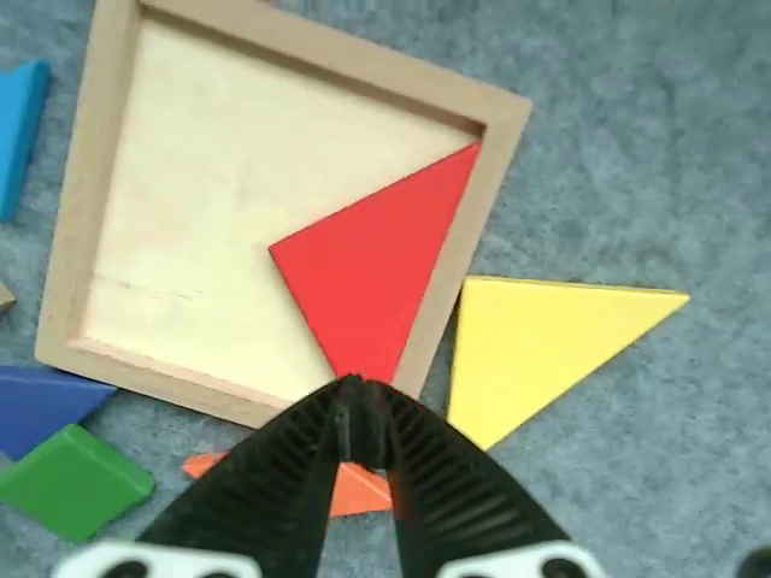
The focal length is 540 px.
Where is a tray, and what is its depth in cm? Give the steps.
Position in the image: (84, 181)
Endpoints: (204, 412), (323, 25)
Span in the image = √((323 − 204)² + (412 − 25)²) = 405 px
True span ≈ 12.1 cm
Depth = focal length × true span / span in the image = 540 × 12.1 / 405 = 16.1 cm
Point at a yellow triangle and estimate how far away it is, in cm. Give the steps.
Position in the image: (542, 338)
Endpoints: (511, 278), (583, 378)
Span in the image = √((583 − 511)² + (378 − 278)²) = 123 px
True span ≈ 3.9 cm
Depth = focal length × true span / span in the image = 540 × 3.9 / 123 = 17.1 cm
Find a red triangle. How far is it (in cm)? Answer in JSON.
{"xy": [375, 271], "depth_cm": 16.2}
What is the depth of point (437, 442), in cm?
10.3
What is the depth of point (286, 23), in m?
0.15
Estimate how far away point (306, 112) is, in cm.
15.8
